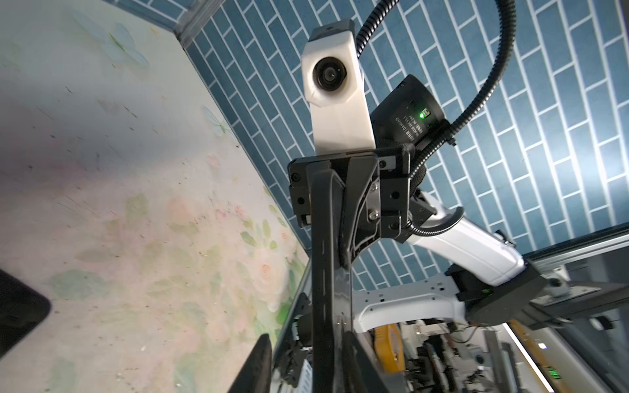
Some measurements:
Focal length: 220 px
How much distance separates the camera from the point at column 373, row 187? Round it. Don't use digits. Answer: Fifteen centimetres.
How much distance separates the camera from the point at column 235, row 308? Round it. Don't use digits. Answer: Forty centimetres.
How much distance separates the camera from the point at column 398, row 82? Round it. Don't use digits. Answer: Fifty-six centimetres.
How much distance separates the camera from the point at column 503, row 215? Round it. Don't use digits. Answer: Sixty centimetres.
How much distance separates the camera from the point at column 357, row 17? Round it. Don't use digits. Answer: Fifty-four centimetres.
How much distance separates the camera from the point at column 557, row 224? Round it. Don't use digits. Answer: Fifty-eight centimetres.
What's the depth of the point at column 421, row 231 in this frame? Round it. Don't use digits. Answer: Twenty-six centimetres.
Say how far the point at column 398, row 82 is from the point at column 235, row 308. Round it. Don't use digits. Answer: Sixty-two centimetres.
